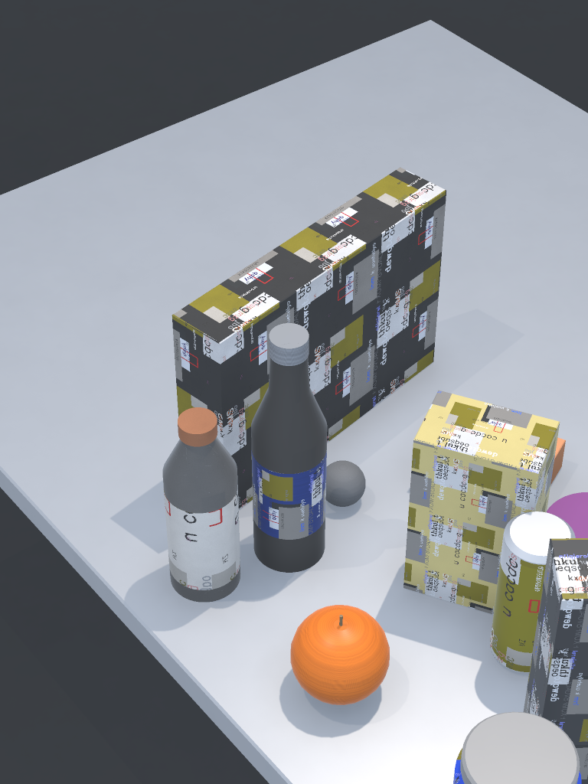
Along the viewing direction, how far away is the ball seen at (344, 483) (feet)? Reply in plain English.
The ball seen at (344, 483) lies at roughly 4.6 ft from the camera.
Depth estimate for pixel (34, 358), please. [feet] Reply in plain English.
From the viewpoint of this photo, pixel (34, 358) is 5.1 ft away.
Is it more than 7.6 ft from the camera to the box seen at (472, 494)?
No.
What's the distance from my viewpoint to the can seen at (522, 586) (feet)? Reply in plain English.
The estimated depth of the can seen at (522, 586) from the camera is 4.0 ft.
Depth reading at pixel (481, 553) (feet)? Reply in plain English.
The camera sees pixel (481, 553) at a depth of 4.2 ft.
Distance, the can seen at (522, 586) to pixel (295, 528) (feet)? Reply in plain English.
Pixel (295, 528) lies at a distance from the can seen at (522, 586) of about 0.7 ft.
